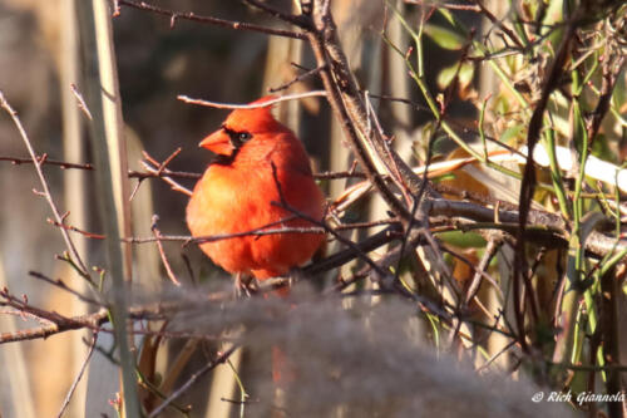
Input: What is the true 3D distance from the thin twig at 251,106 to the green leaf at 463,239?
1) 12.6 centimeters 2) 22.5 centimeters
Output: 2
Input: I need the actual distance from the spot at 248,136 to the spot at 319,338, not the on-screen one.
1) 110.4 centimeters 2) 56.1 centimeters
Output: 2
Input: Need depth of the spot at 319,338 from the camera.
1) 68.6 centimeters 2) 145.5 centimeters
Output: 1
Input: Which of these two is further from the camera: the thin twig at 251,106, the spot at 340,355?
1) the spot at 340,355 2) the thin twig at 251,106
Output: 2
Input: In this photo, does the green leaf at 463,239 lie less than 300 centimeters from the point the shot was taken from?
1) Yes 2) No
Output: 1
